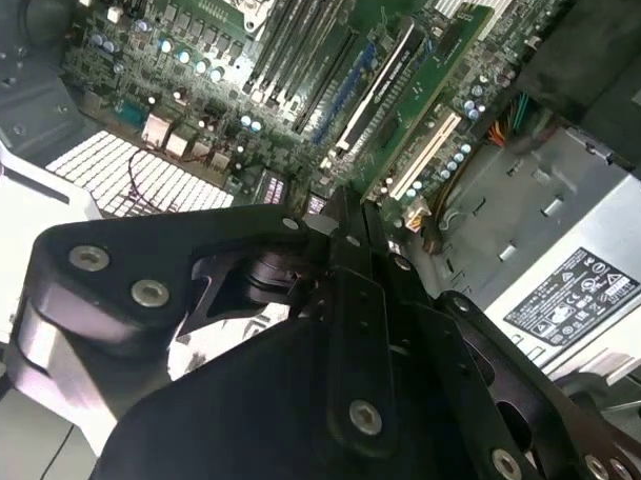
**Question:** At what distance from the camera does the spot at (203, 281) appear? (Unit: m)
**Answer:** about 0.098 m

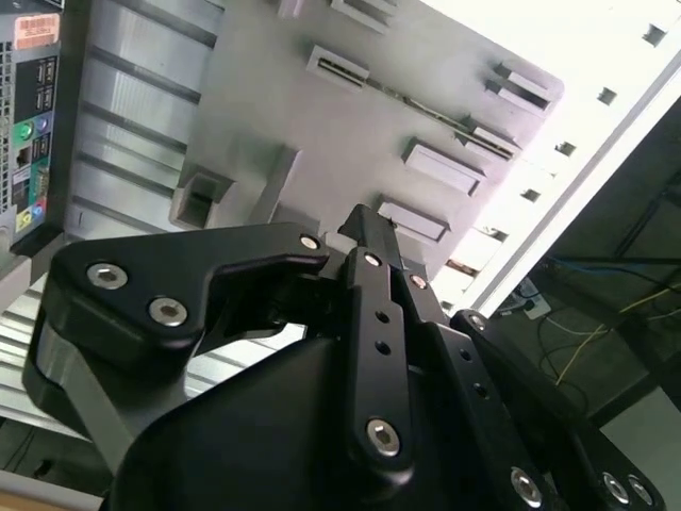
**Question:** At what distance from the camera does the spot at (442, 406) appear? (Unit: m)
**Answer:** about 0.087 m

